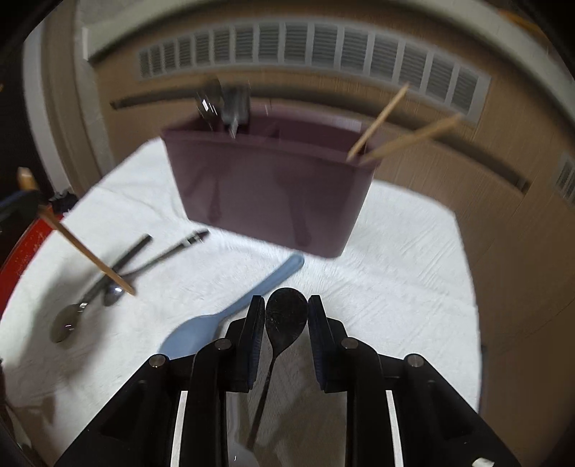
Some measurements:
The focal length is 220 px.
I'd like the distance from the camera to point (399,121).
around 0.233m

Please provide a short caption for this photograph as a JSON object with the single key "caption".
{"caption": "A robotic gripper above a white surface with scattered utensils and a dark purple container"}

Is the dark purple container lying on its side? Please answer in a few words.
No, it is upright.

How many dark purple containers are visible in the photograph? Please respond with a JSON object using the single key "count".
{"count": 1}

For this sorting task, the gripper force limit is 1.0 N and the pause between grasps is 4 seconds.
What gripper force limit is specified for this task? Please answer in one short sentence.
The specified gripper force limit is 1.0 N.

